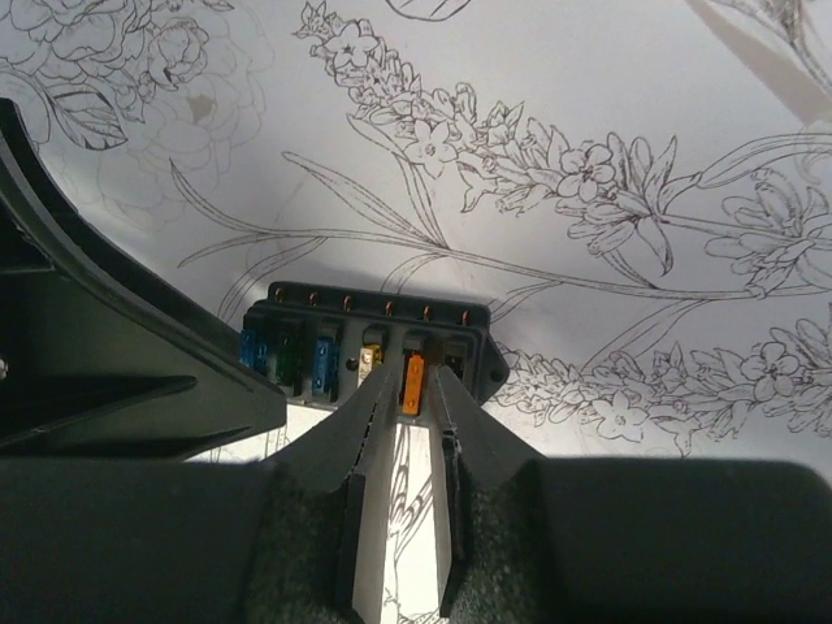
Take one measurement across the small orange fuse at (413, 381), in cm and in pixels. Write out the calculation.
True size ≈ 2.1 cm
Edge pixels: (410, 415), (417, 354)
Size in the image = √((417 − 410)² + (415 − 354)²) = 61 px
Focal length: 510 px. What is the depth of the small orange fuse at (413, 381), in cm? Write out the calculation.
Distance = focal length × true size / size in the image = 510 × 2.1 / 61 = 17.6 cm
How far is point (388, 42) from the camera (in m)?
0.206
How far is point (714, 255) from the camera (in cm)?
18.8
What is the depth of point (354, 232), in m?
0.216
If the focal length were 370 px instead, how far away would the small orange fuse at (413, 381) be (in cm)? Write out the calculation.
Distance = focal length × true size / size in the image = 370 × 2.1 / 61 = 12.7 cm
